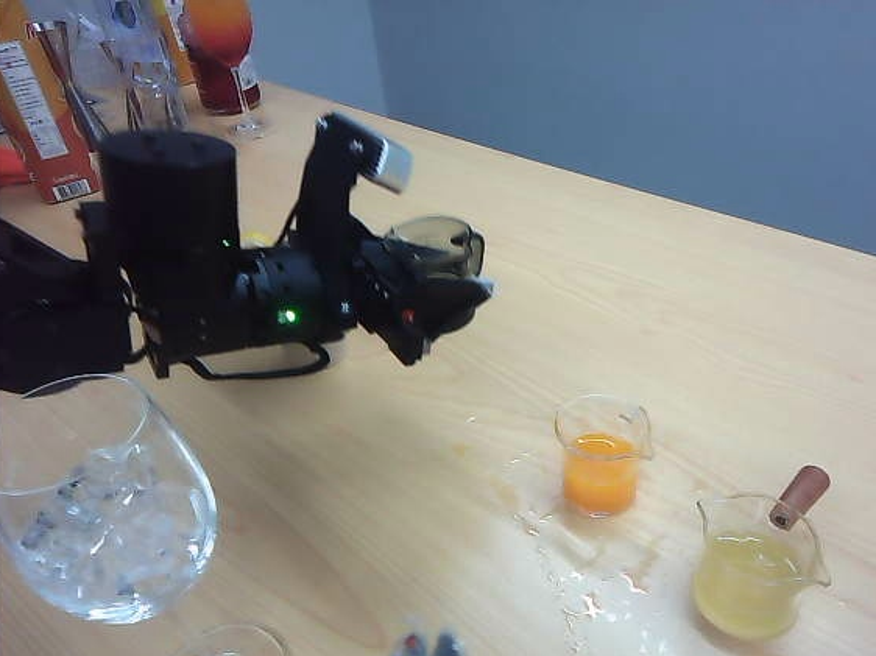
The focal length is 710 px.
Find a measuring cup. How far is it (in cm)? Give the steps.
Position in the image: (758, 564)
Edges: (697, 567), (825, 567)
Span in the image = 825 − 697 = 128 px
Actual span ≈ 7.9 cm
Distance = focal length × actual span / span in the image = 710 × 7.9 / 128 = 43.8 cm
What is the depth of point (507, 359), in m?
0.601
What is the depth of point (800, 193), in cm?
131.0
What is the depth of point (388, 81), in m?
1.808
